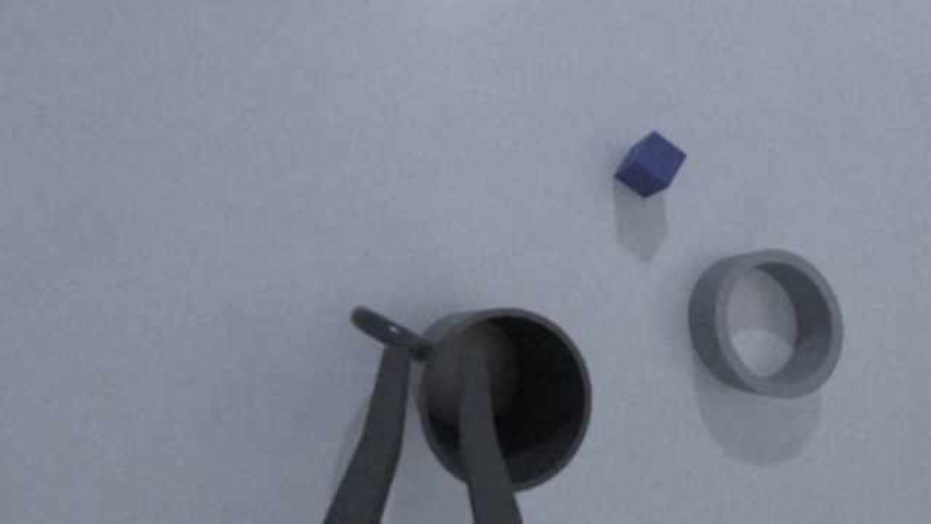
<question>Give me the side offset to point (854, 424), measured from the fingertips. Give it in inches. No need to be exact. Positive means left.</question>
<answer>-11</answer>
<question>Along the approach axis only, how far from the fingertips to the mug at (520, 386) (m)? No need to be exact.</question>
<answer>0.05</answer>
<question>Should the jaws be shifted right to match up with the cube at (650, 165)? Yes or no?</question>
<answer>Yes</answer>
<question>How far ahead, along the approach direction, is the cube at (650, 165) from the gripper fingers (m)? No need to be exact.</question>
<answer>0.16</answer>
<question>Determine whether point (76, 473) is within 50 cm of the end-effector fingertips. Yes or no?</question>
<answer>Yes</answer>
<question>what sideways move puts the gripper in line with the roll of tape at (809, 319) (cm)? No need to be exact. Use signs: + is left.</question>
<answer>-24</answer>
